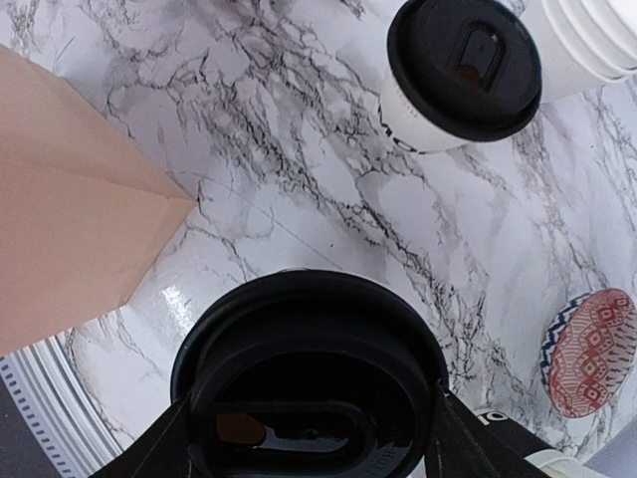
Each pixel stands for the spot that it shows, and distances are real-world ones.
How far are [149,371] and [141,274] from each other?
0.087 meters

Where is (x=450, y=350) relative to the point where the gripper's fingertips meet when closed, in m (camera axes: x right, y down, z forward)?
(0.115, 0.043, 0.166)

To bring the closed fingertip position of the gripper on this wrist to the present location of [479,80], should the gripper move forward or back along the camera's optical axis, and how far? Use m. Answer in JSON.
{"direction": "forward", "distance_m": 0.042}

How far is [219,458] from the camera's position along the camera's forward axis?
84 millimetres

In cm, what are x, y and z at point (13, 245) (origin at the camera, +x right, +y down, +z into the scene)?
(-10.7, 0.3, 9.1)

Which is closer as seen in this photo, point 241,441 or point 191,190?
point 241,441

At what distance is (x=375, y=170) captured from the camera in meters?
0.257

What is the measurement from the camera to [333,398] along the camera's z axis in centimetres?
8.4

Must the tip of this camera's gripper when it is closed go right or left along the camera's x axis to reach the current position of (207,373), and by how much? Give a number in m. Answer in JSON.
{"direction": "left", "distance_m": 0.028}

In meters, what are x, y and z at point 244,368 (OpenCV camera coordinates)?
(-0.017, 0.033, 0.081)

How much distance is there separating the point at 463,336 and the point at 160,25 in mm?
382

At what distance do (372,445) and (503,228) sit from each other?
0.770 ft

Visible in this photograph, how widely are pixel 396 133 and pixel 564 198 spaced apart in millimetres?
186

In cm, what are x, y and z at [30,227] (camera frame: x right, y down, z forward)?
(-10.2, -0.3, 9.7)

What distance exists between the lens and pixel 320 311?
0.089 meters

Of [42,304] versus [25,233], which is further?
[42,304]

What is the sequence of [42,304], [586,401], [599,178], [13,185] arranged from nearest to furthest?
[13,185]
[42,304]
[586,401]
[599,178]

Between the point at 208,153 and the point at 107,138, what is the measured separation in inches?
3.17

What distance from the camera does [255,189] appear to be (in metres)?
0.256

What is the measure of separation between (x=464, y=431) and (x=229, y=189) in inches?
9.01

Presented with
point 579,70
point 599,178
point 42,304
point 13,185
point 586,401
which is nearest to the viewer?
point 13,185

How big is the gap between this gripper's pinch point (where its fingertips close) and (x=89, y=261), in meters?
0.137

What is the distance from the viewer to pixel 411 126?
18.8cm

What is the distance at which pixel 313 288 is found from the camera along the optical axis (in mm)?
92

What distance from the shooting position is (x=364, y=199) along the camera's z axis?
0.257 metres

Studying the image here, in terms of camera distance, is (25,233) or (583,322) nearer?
(25,233)

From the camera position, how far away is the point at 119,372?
0.848ft
